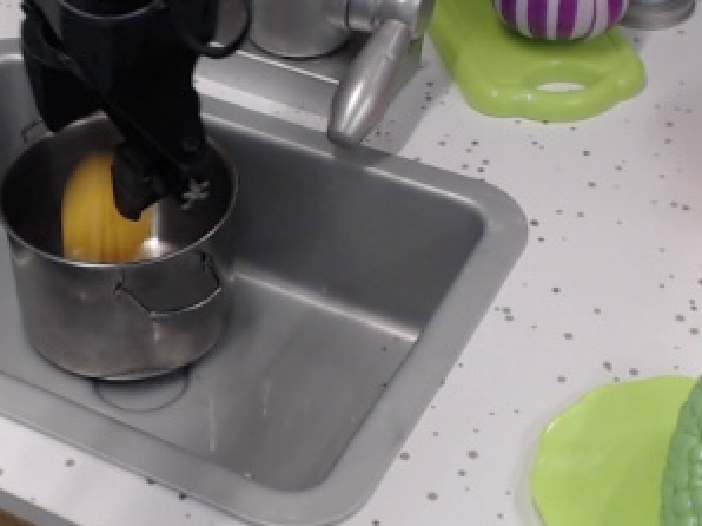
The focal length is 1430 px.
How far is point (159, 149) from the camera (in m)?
0.48
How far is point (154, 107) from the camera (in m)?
0.47
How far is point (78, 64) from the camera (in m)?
0.48
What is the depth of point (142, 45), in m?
0.46
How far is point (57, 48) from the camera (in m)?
0.51
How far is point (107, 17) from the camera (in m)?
0.43
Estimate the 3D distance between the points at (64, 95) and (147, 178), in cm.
6.7
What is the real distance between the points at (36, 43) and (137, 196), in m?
0.07
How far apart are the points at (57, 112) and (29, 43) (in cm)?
4.1
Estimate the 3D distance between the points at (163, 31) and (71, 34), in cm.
3.1
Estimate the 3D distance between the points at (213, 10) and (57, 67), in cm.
7.0
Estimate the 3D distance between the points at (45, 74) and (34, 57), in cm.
0.9
